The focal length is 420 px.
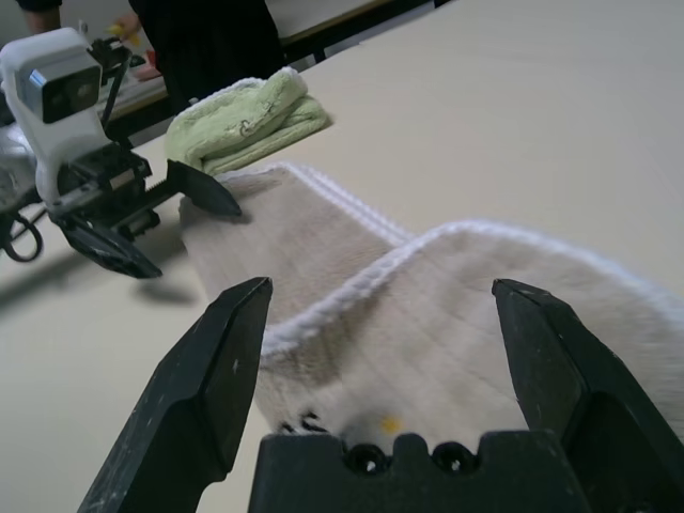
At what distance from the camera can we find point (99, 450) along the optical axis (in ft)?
0.655

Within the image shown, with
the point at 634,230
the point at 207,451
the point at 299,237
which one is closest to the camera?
the point at 207,451

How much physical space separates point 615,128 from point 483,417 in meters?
0.254

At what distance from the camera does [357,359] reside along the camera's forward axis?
0.192 metres

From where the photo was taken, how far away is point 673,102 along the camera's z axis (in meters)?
0.305

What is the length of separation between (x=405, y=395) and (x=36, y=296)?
0.329 meters

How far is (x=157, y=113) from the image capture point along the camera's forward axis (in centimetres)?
92.9

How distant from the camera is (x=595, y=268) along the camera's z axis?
19.5 cm

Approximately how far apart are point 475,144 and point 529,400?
0.915 ft

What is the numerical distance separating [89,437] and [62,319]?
13.3cm

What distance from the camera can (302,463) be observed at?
0.197ft

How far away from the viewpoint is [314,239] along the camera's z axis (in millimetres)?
284

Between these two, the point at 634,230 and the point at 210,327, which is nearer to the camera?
the point at 210,327

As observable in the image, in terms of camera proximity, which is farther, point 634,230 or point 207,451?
point 634,230

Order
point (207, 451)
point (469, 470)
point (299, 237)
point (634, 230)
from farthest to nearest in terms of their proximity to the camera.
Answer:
point (299, 237) → point (634, 230) → point (207, 451) → point (469, 470)

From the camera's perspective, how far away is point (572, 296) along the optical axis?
189 mm

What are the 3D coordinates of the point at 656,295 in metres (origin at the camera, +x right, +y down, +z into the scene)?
(0.136, 0.016, 0.177)

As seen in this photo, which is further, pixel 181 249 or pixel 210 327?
pixel 181 249

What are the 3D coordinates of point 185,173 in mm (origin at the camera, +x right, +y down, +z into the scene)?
(-115, -64, 315)

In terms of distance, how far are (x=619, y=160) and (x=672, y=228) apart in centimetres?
7.5

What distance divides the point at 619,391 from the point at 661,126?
29.6 centimetres

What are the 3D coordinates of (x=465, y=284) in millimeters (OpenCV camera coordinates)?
(63, 13, 208)

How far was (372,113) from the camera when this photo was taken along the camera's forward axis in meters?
0.458
